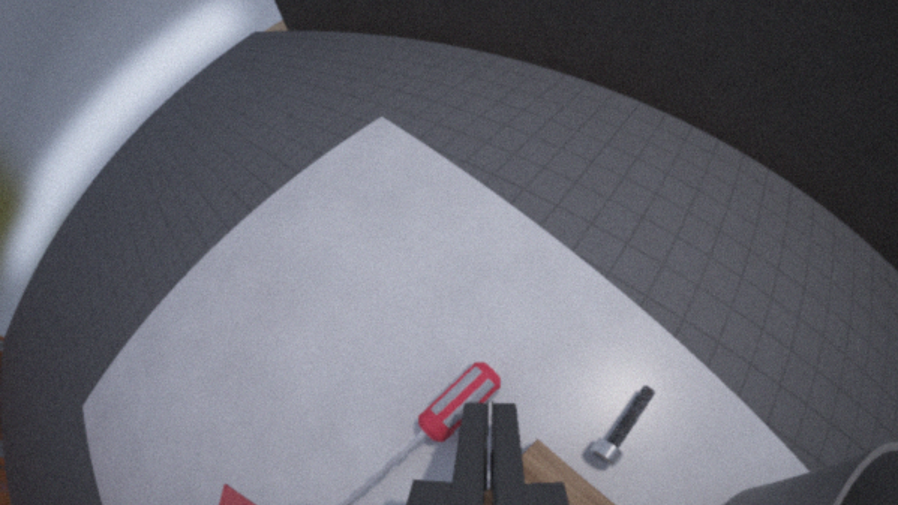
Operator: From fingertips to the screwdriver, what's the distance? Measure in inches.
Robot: Distance is 1.1 inches.
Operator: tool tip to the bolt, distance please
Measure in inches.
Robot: It's 2.5 inches.
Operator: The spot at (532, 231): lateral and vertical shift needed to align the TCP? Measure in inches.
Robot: 1.0 inches right and 3.0 inches up, roughly.
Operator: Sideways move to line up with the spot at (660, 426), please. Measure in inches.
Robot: 3.4 inches right.
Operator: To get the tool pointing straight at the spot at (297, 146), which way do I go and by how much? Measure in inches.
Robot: Correction is 7.3 inches left and 6.3 inches up.
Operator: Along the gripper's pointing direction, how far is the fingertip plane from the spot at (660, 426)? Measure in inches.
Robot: The spot at (660, 426) is 0.5 inches ahead.
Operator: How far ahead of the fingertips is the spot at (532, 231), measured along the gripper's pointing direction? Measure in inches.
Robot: I'd say 3.6 inches.
